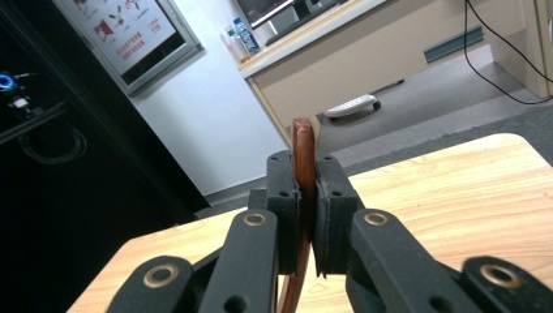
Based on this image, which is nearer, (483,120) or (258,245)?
(258,245)

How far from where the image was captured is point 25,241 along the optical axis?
3.975ft

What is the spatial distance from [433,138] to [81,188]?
175.5 cm

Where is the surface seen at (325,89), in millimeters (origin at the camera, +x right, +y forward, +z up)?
(252, 1437, 340)

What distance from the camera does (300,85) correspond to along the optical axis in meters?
1.454

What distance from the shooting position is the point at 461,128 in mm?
1285

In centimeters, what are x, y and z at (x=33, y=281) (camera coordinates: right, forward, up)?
(-103.4, 120.2, -53.3)

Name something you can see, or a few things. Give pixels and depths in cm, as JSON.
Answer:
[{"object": "handle", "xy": [303, 144], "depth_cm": 8.8}]

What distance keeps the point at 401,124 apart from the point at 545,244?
1463 mm

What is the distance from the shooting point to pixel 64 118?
144.5 cm

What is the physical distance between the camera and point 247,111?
1.608 meters

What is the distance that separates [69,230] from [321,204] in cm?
165.4

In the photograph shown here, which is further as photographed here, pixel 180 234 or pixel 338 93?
pixel 338 93

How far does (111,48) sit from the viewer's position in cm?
161.6

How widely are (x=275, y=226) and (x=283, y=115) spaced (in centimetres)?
152.4

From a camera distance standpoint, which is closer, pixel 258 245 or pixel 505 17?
pixel 258 245

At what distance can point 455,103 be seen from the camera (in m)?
1.463

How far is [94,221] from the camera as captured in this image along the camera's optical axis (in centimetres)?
144.9
